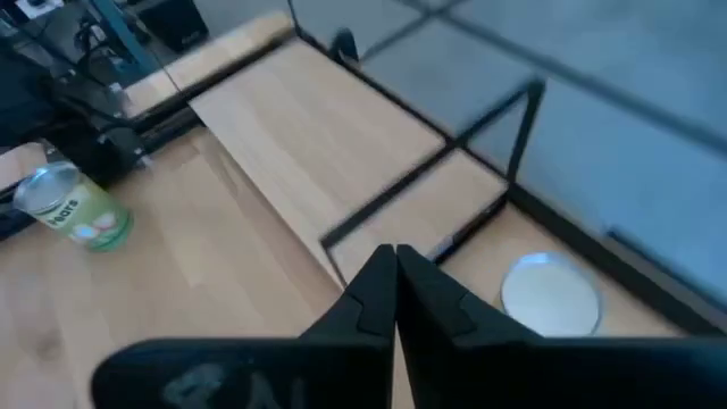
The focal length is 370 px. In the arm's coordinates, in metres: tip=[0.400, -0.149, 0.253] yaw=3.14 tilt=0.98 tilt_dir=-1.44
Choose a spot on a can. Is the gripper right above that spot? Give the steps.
Can: at (59, 197)
Where the gripper would land: (433, 390)
Offset right in the image ≈ -0.379 m
Offset up in the image ≈ 0.182 m
Image right, in the arm's axes = (cos(yaw), sin(yaw)) = (cos(3.14), sin(3.14)) = (-1.000, 0.002)
Image up, in the arm's axes = (-sin(yaw), cos(yaw)) = (-0.002, -1.000)
Move = offset right × image right + offset up × image up = -0.379 × (-1.000, 0.002) + 0.182 × (-0.002, -1.000) = (0.379, -0.183) m
Target = tip + move = (0.400, -0.149) + (0.379, -0.183) = (0.779, -0.332) m
Length of the move = √(0.379² + (-0.183)²) = 0.421 m
Lined up (within 0.02 m)? 0.421 ≥ 0.02, so no
